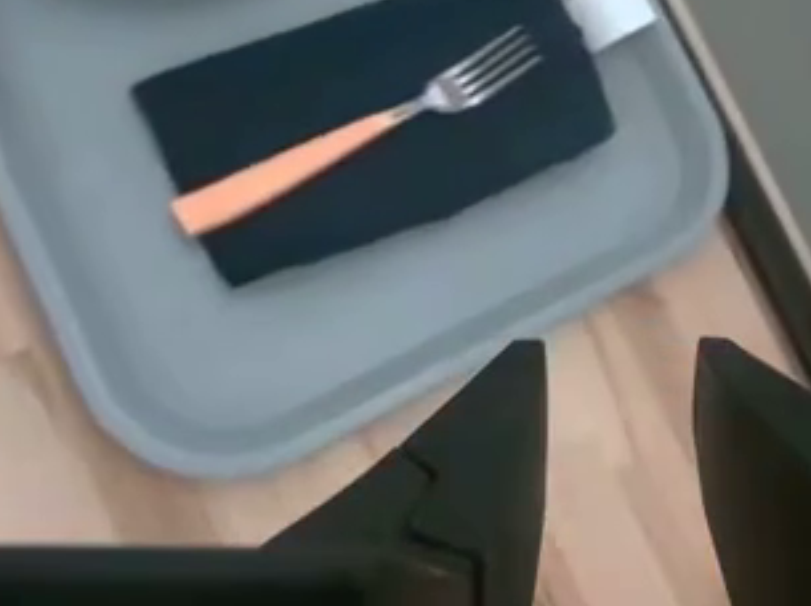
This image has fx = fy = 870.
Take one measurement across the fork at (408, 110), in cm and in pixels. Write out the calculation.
Real size ≈ 20.8 cm
Opposite edges: (181, 227), (536, 45)
Size in pixels = √((536 − 181)² + (227 − 45)²) = 399 px
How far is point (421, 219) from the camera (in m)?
0.437
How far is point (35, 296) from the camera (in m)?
0.379
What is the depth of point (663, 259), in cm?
47.3
